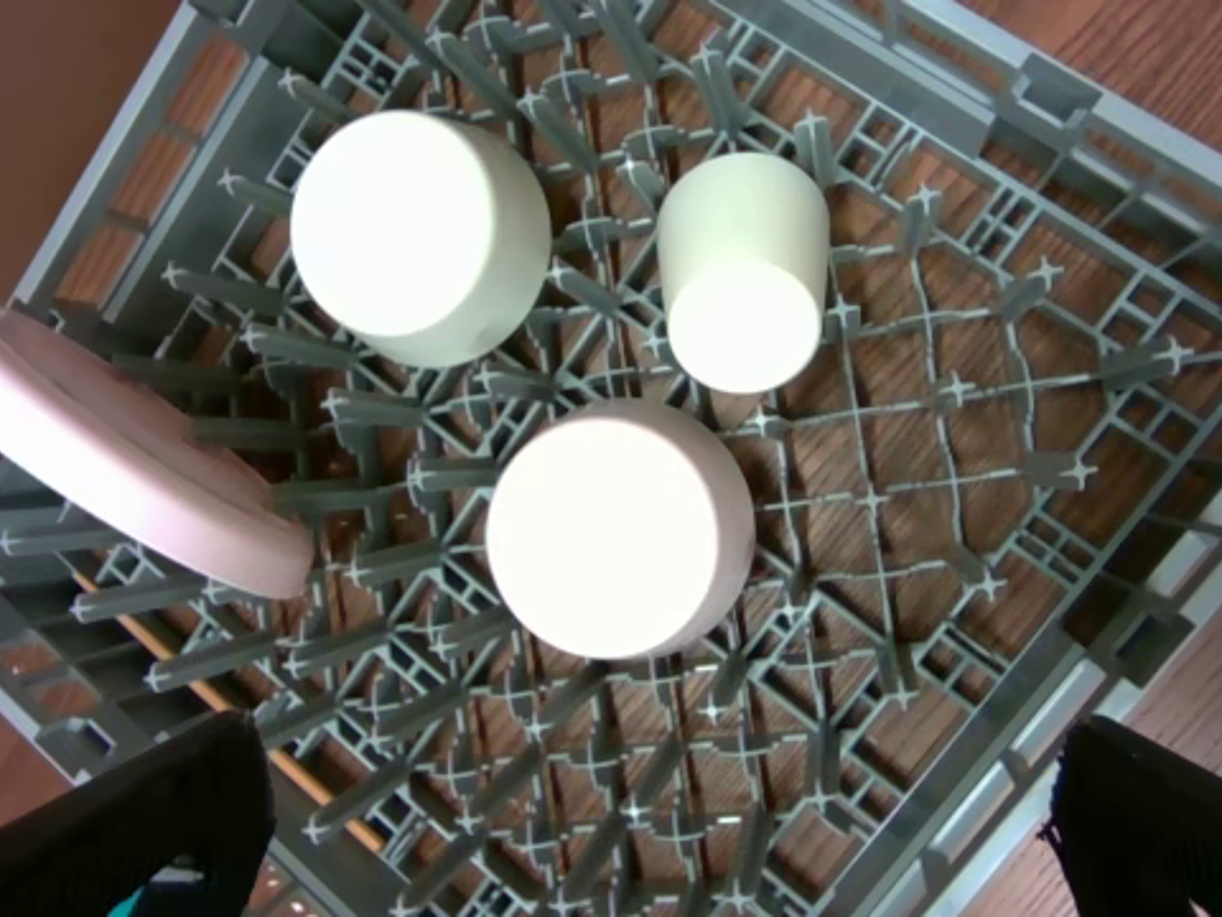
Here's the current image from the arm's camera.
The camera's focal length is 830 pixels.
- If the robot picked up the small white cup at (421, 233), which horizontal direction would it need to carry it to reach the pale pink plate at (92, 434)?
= left
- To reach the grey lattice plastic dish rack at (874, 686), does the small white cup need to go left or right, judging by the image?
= right
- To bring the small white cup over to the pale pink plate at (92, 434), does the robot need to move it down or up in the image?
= down
